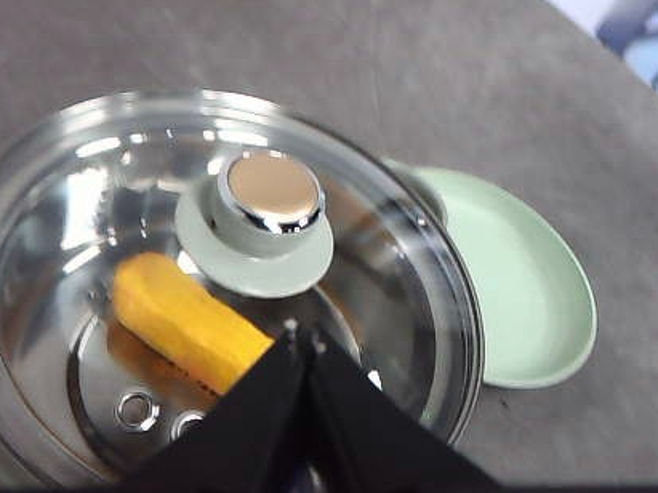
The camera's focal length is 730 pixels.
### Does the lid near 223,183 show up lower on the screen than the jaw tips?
no

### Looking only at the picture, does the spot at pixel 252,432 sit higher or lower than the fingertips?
lower

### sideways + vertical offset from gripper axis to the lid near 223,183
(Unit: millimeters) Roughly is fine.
left 33, down 23

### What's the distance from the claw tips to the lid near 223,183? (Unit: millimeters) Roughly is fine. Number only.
163

